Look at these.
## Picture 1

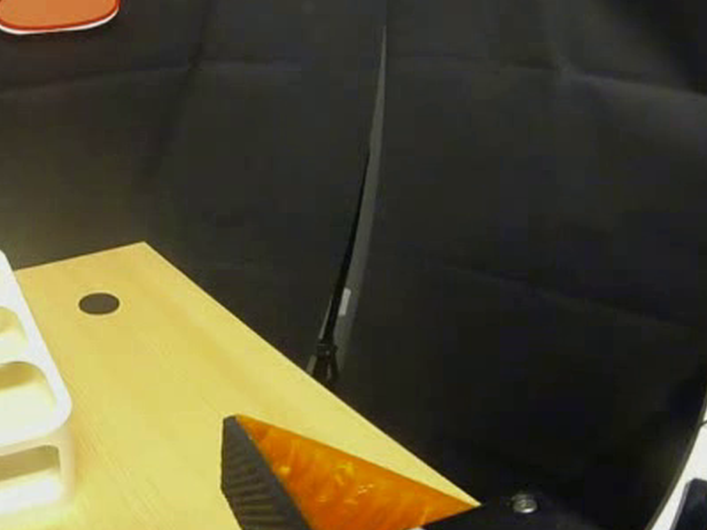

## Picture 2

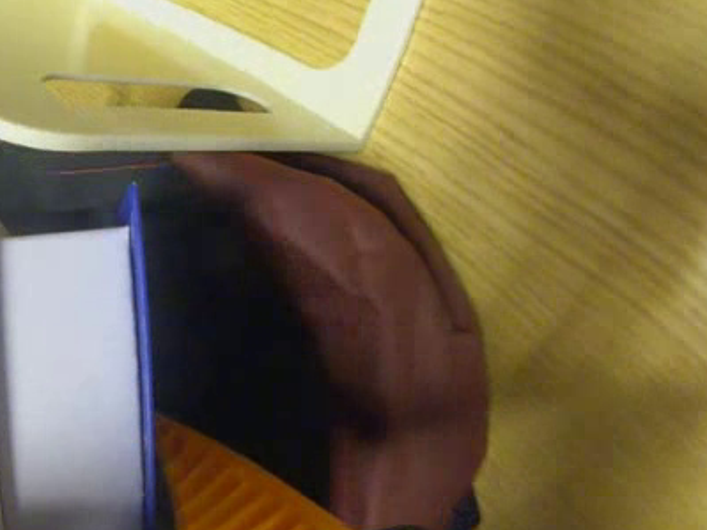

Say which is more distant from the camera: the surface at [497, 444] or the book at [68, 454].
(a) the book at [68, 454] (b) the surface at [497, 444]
b
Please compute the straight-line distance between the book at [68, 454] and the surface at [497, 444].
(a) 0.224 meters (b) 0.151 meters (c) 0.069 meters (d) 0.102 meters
b
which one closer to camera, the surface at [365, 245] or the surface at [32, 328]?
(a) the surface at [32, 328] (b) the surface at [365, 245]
a
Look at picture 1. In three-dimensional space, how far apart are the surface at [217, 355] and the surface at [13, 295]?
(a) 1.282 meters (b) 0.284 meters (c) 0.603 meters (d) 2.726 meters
b
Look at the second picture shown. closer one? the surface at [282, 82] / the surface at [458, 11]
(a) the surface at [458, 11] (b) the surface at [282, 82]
a
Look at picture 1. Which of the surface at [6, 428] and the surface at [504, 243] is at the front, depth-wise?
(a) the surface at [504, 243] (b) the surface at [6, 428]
b
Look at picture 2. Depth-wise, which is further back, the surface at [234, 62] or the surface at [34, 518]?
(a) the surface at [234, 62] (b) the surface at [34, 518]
a
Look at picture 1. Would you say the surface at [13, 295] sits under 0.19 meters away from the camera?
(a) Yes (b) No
b
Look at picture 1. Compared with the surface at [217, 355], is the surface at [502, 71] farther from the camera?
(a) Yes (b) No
a
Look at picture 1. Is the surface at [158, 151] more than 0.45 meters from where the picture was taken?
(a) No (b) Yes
b
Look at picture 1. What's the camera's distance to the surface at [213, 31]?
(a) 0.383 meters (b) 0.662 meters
b
